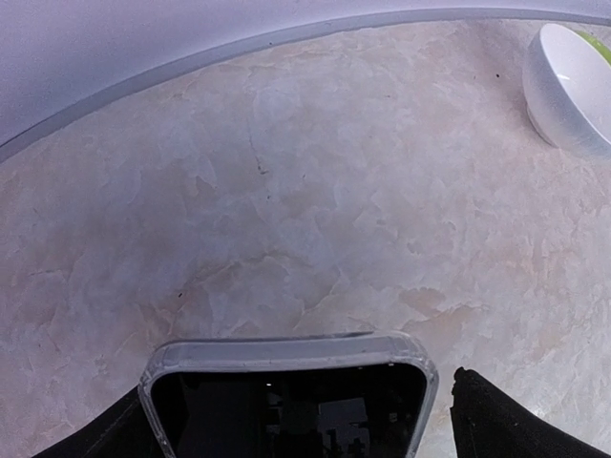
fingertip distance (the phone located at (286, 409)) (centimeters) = 2.5
